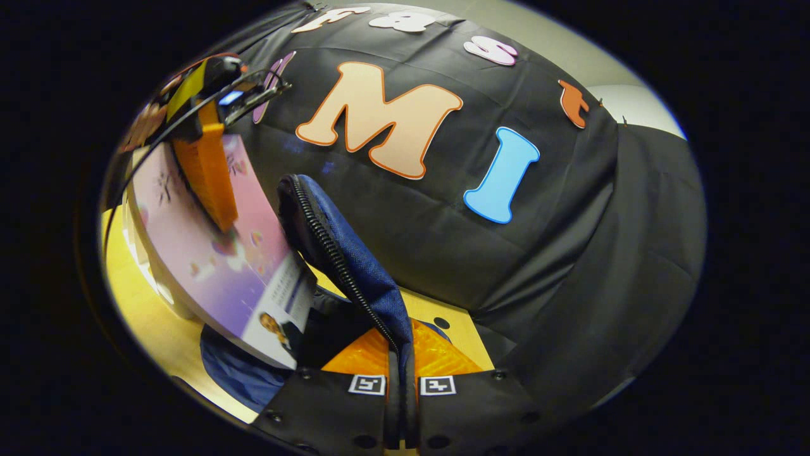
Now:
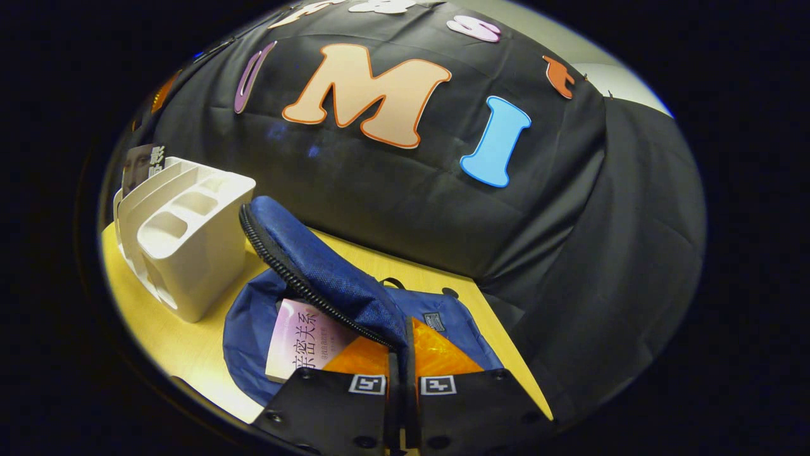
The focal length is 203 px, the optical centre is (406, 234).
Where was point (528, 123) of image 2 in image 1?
[536, 156]
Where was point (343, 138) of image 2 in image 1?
[351, 163]
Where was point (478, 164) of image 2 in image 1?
[482, 199]
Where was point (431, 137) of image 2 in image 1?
[437, 168]
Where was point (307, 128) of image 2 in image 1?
[318, 149]
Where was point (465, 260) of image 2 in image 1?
[461, 292]
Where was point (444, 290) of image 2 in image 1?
[436, 320]
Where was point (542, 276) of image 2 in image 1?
[538, 311]
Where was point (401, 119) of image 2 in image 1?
[409, 148]
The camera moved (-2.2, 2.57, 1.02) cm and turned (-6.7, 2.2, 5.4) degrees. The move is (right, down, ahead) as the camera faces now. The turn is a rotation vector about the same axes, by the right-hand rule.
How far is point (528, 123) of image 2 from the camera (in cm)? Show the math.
In image 1: (536, 156)
Lens distortion: too large to triangulate
Estimated depth ≈ 43.2 cm
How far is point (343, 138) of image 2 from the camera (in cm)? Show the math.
In image 1: (351, 163)
Lens distortion: too large to triangulate
Estimated depth ≈ 43.2 cm
